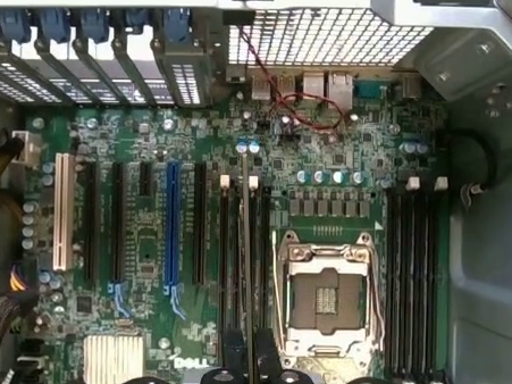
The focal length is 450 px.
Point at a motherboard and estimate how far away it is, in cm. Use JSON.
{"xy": [135, 226], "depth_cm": 34.0}
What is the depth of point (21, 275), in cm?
30.9
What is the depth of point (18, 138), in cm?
29.5
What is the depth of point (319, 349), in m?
0.329
